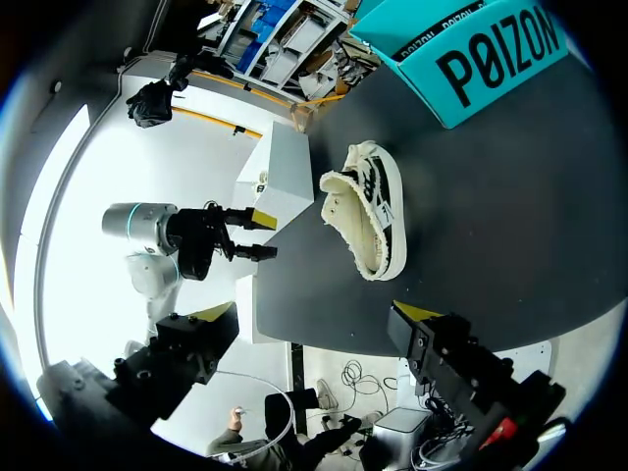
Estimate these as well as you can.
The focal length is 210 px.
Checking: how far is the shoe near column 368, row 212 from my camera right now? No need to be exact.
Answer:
28 centimeters.
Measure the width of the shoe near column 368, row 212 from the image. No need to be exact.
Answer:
14 centimeters.
